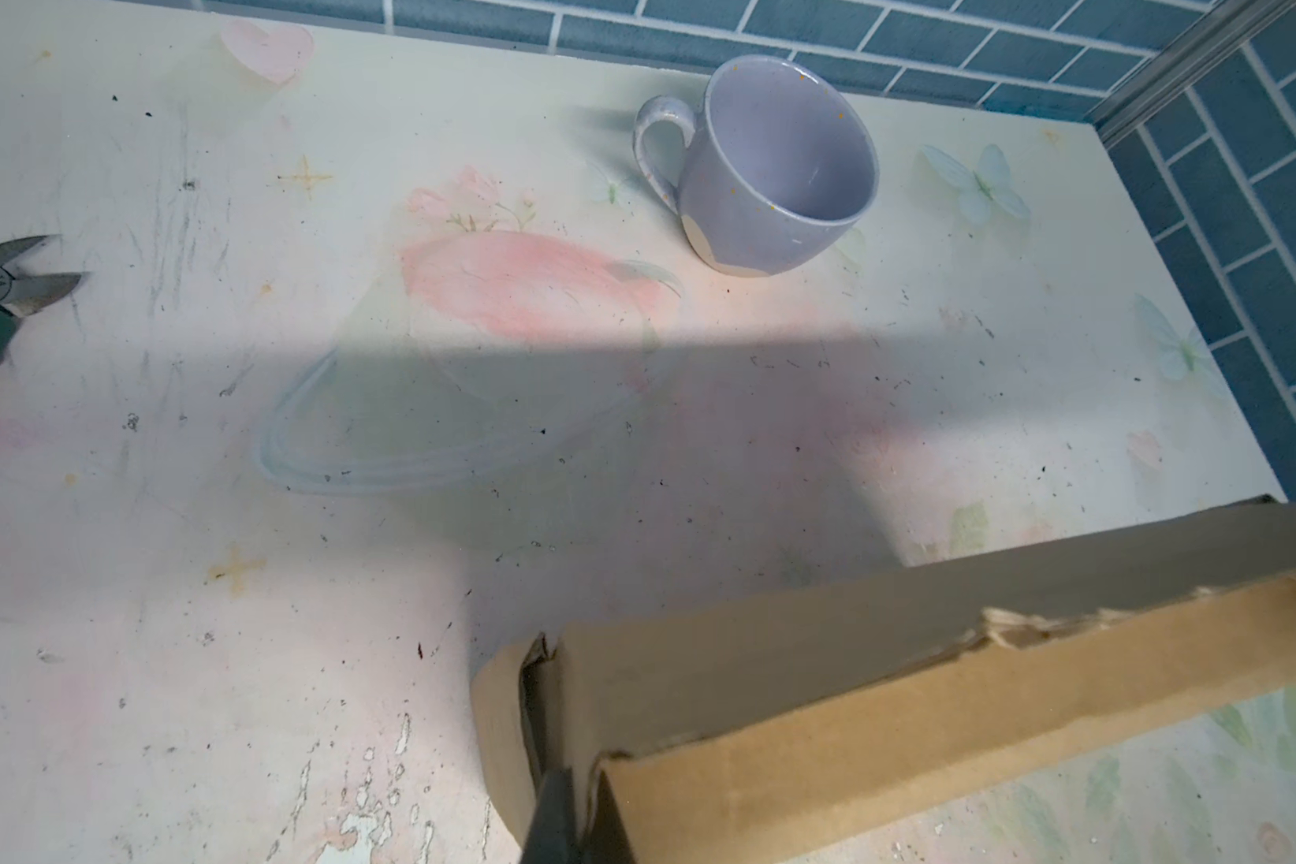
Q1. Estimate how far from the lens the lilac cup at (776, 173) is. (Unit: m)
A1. About 0.368 m

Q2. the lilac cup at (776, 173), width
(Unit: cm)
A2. About 12.5 cm

